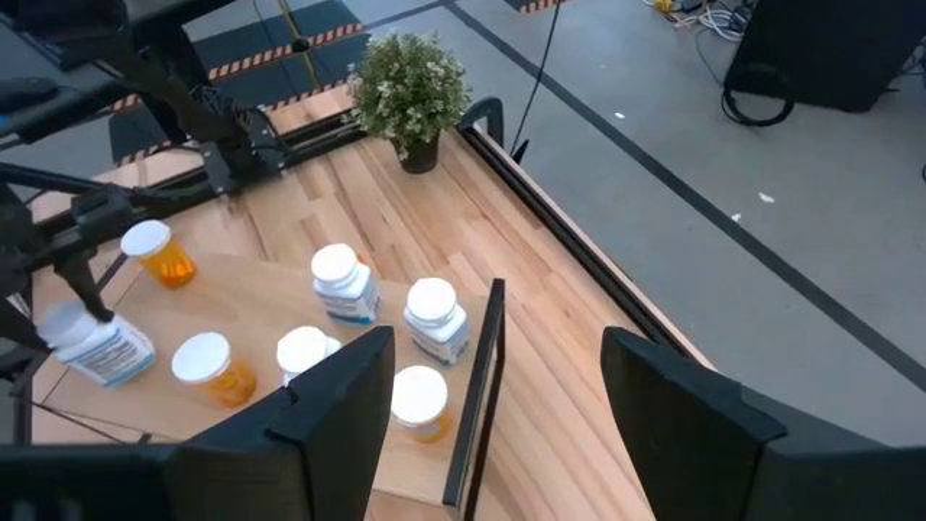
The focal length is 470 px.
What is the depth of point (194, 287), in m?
0.51
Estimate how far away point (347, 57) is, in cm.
260.1
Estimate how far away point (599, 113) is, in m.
2.21
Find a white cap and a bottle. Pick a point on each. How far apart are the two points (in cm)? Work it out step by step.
White cap: pixel (200, 361), depth ~ 37.8 cm
Bottle: pixel (104, 349), depth ~ 40.1 cm
Offset in the image plane ~ 9.6 cm
Depth offset = 40.1 - 37.8 = 2.3 cm
Distance = sqrt(offset in the image plane**2 + depth offset**2) = sqrt(9.6**2 + 2.3**2) = 9.9 cm
